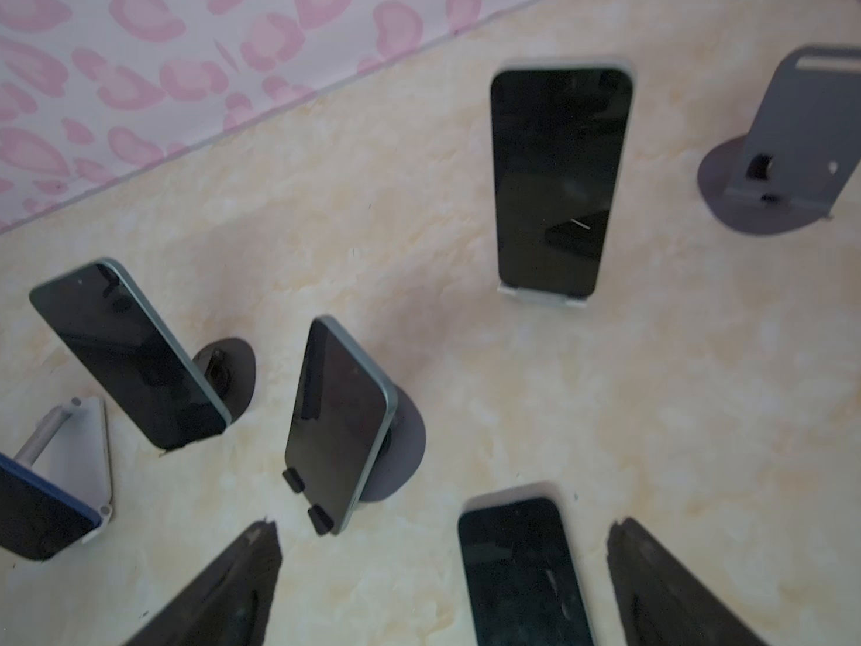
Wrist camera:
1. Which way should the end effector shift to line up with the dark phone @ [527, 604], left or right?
Right
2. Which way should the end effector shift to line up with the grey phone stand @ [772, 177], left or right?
Right
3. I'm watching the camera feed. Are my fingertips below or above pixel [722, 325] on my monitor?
Below
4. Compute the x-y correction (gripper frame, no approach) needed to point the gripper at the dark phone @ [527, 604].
0.056 metres right, 0.168 metres down
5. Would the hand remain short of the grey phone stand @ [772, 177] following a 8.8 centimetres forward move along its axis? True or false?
True
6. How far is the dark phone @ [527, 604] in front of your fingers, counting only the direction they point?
0.080 metres
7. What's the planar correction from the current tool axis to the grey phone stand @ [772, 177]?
0.214 metres right, 0.051 metres up
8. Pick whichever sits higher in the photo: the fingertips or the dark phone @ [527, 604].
The fingertips
